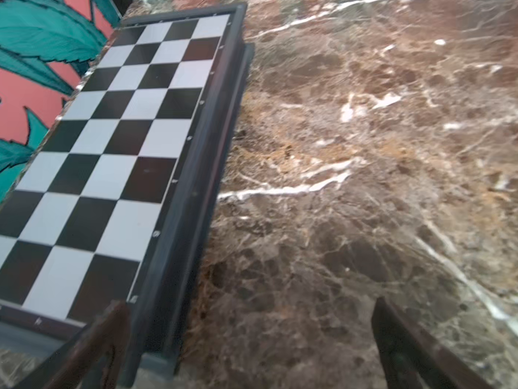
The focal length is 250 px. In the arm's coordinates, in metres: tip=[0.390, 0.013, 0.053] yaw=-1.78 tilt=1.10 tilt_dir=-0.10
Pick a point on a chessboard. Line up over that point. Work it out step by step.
Chessboard: at (100, 155)
Where the gripper would land: (262, 324)
Offset right in the image ≈ -0.094 m
Offset up in the image ≈ 0.087 m
Image right, in the arm's axes = (cos(yaw), sin(yaw)) = (cos(-1.78), sin(-1.78)) = (-0.208, -0.978)
Image up, in the arm's axes = (-sin(yaw), cos(yaw)) = (0.978, -0.208)
Move = offset right × image right + offset up × image up = -0.094 × (-0.208, -0.978) + 0.087 × (0.978, -0.208) = (0.105, 0.074) m
Target = tip + move = (0.390, 0.013) + (0.105, 0.074) = (0.495, 0.087) m
Distance to move = √(0.105² + 0.074²) = 0.128 m
Lined up before the move (within 0.02 m)? 0.128 ≥ 0.02, so no
